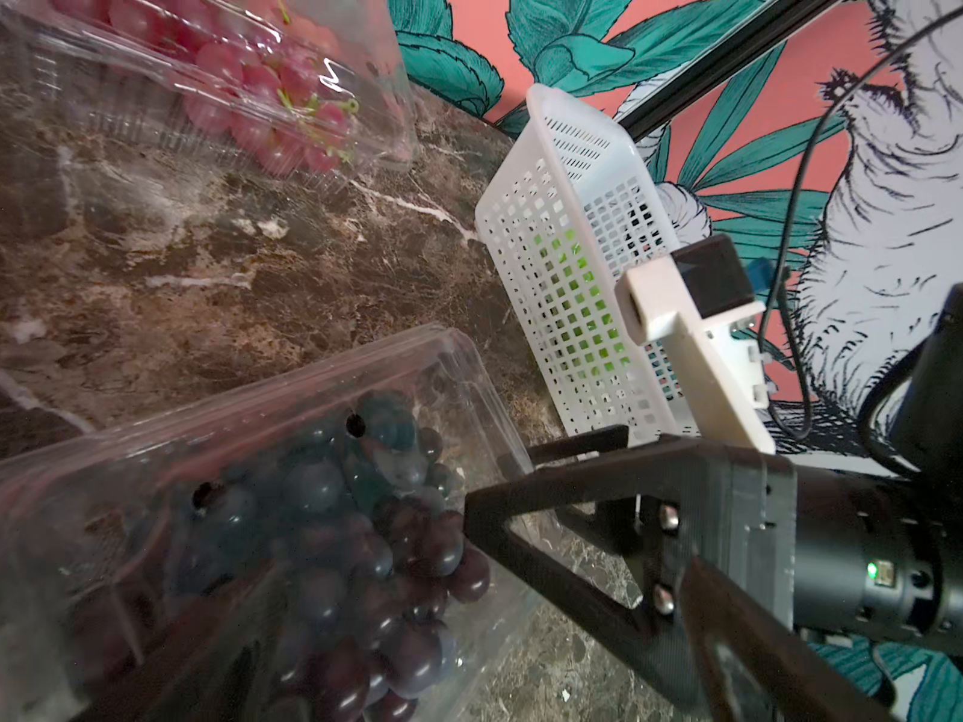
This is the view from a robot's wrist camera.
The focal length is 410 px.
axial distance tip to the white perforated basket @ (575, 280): 232 mm
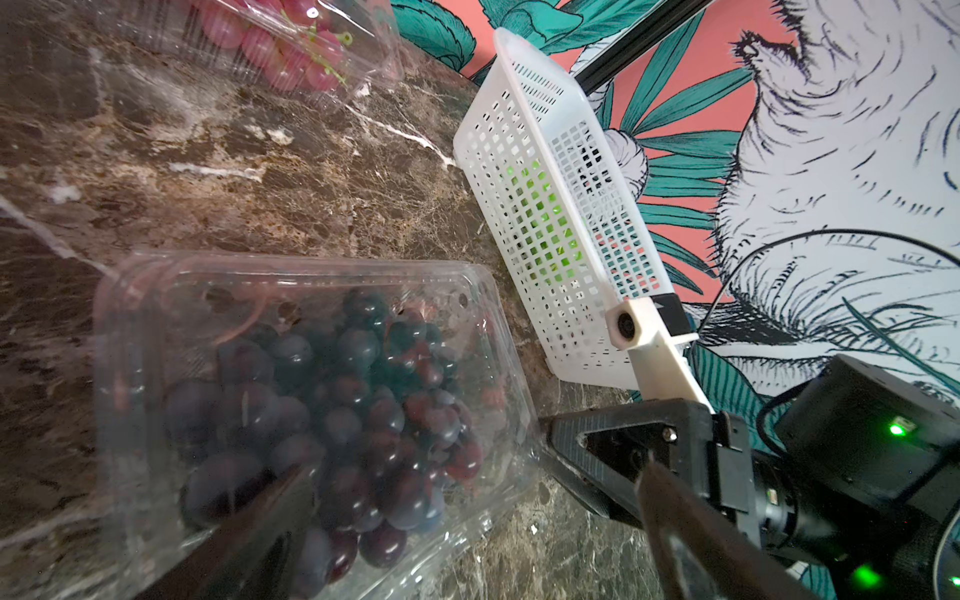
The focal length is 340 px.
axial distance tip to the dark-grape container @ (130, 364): 46 mm
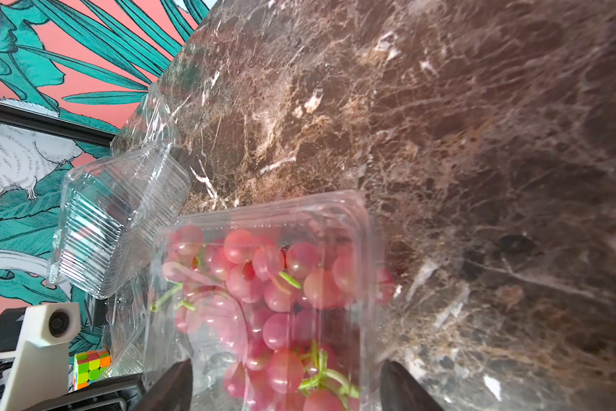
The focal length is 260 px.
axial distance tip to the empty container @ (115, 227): 153 mm
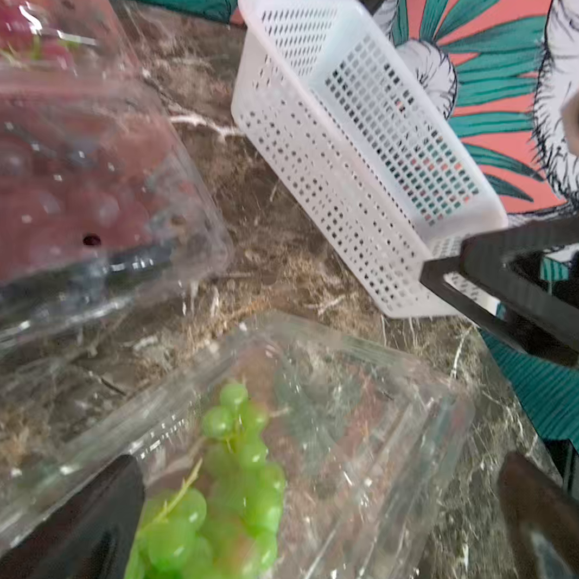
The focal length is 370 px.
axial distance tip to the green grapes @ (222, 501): 60 mm
